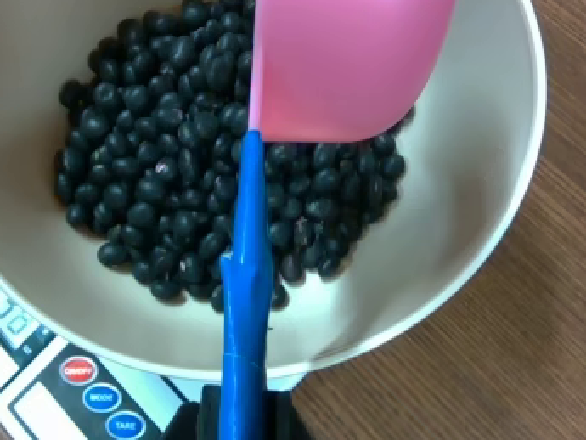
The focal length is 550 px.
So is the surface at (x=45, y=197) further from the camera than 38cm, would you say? Nope
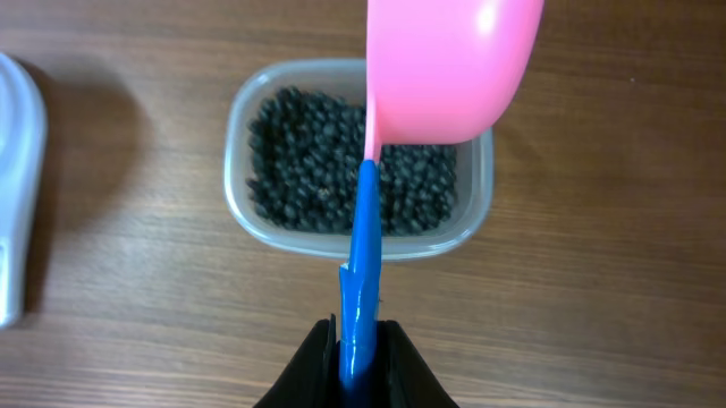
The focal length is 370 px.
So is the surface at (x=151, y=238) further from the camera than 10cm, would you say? Yep
